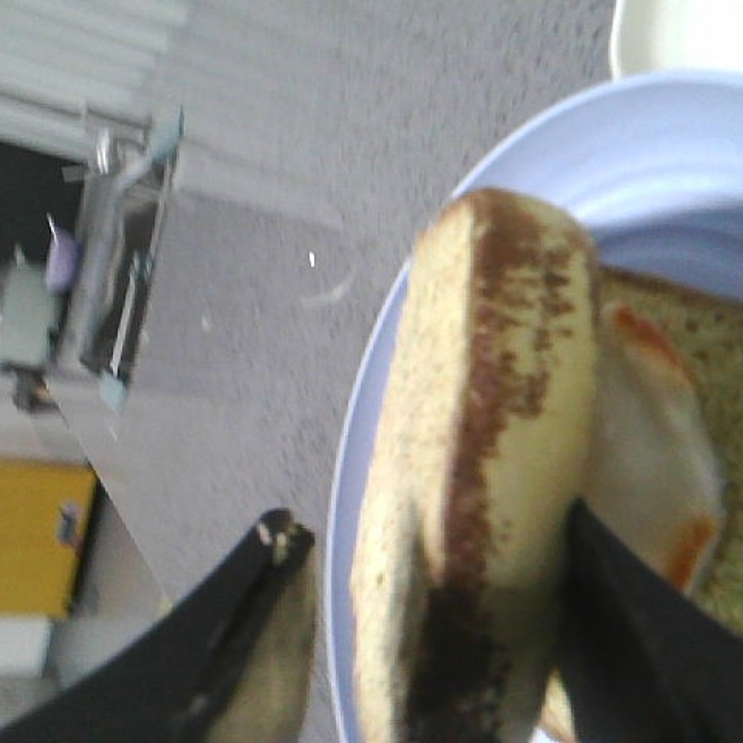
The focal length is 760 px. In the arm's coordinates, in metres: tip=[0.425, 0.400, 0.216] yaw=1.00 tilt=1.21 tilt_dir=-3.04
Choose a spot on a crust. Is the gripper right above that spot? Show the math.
Crust: at (482, 465)
Where the gripper would land: (426, 562)
Gap right in the picture ≈ 0.023 m
Gap up in the picture ≈ 0.008 m
Picture right, in the arm's axes = (cos(yaw), sin(yaw)) = (cos(1.00), sin(1.00)) = (0.540, 0.841)
Picture up, in the arm's axes = (-sin(yaw), cos(yaw)) = (-0.841, 0.540)
Move = gap right × picture right + gap up × picture up = 0.023 × (0.540, 0.841) + 0.008 × (-0.841, 0.540) = (0.006, 0.024) m
Target = tip + move = (0.425, 0.400) + (0.006, 0.024) = (0.431, 0.424) m
Length of the move = √(0.006² + 0.024²) = 0.025 m
Lined up (within 0.02 m)? 0.025 ≥ 0.02, so no
